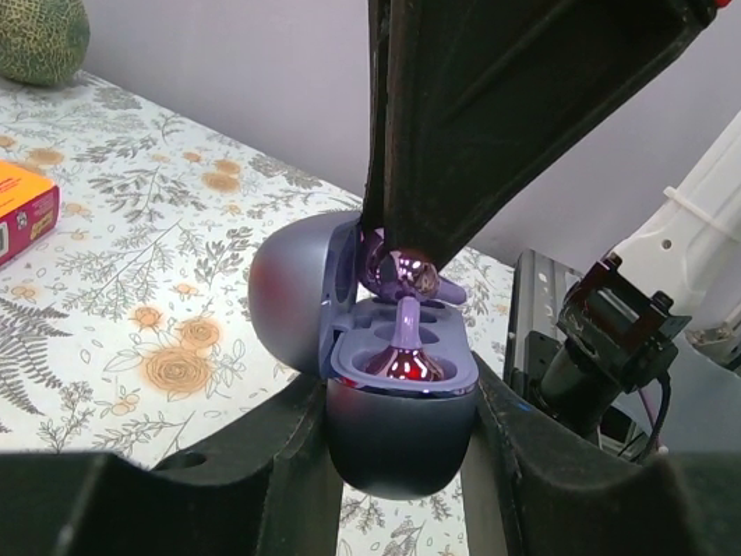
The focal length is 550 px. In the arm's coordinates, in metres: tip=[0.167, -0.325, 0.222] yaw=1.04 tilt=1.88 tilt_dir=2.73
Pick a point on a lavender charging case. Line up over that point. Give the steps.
Lavender charging case: pixel (398, 435)
Going straight down, the gripper lands at: (402, 359)
Error right in the image ~ -0.009 m
Error up in the image ~ -0.054 m
Image right, in the arm's axes = (cos(yaw), sin(yaw)) = (cos(1.04), sin(1.04)) = (0.506, 0.862)
Image up, in the arm's axes = (-sin(yaw), cos(yaw)) = (-0.862, 0.506)
Move = error right * image right + error up * image up = -0.009 * (0.506, 0.862) + (-0.054) * (-0.862, 0.506) = (0.042, -0.035) m
New position = tip + move = (0.167, -0.325) + (0.042, -0.035) = (0.209, -0.360) m
Distance to move = sqrt(0.042**2 + (-0.035)**2) = 0.055 m
Lined up already (within 0.02 m)? 0.055 >= 0.02, so no
